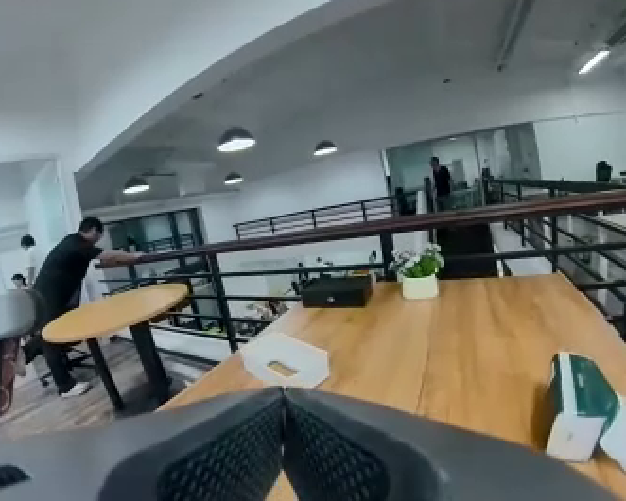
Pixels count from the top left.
From the container @ (284, 358) to pixel (521, 382) it is 52 cm.
The range from the camera to the container @ (284, 358) is 68 cm.
A string stretched from pixel (549, 329) to pixel (280, 40) would measure 185 cm.
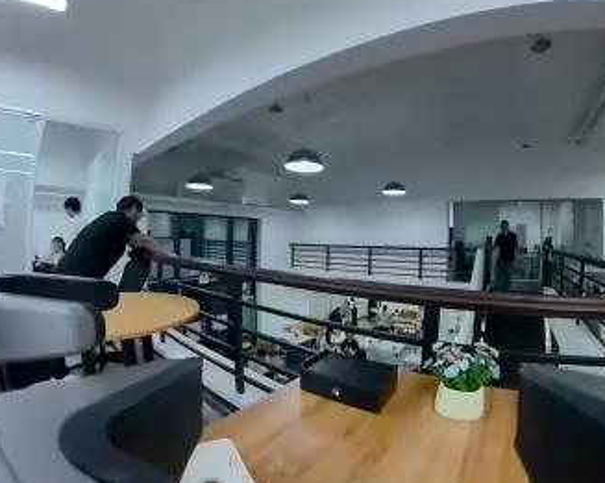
From pixel (550, 71) to pixel (474, 430) it is 432 cm.
The range from the camera to pixel (198, 106) is 218 cm.
A string stretched from pixel (337, 47) to pixel (128, 163) would measure 288 cm.
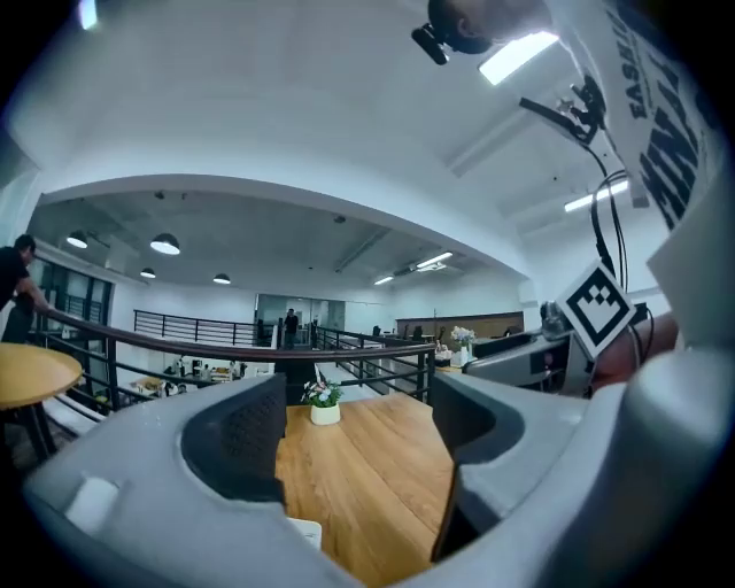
From pixel (318, 230) to pixel (401, 240) it is 221 cm.
The range from the camera to pixel (504, 315) is 377 cm.
A string stretched from pixel (231, 301) to pixel (353, 320) would measure 427 cm.
